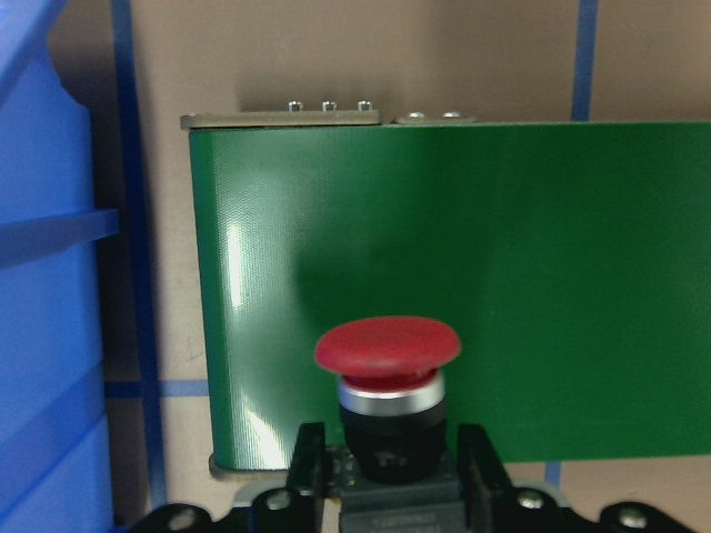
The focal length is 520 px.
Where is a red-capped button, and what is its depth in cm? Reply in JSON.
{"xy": [381, 347], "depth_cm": 14.6}
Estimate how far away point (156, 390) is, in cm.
29.9
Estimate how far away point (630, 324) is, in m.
0.22
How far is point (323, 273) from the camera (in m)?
0.22
